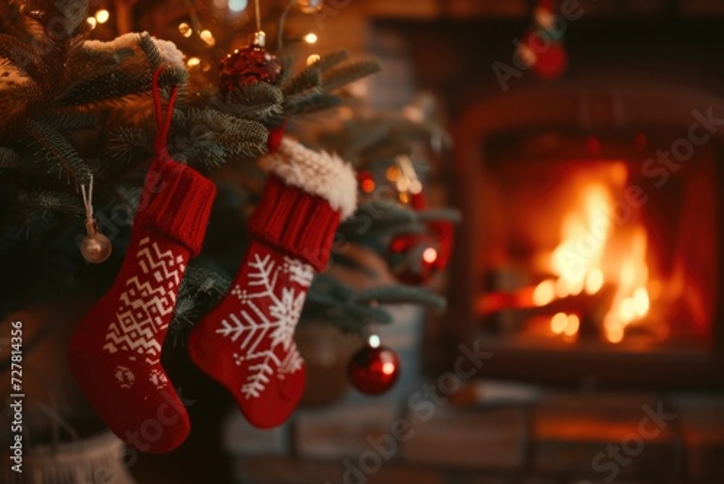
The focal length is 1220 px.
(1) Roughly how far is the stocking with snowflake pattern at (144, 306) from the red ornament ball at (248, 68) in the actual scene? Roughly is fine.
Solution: 220 millimeters
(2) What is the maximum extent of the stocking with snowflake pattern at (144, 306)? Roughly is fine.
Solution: 285 millimeters
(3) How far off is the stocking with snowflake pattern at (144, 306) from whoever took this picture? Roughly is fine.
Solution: 987 millimeters
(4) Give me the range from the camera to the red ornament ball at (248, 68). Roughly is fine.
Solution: 1033 millimeters
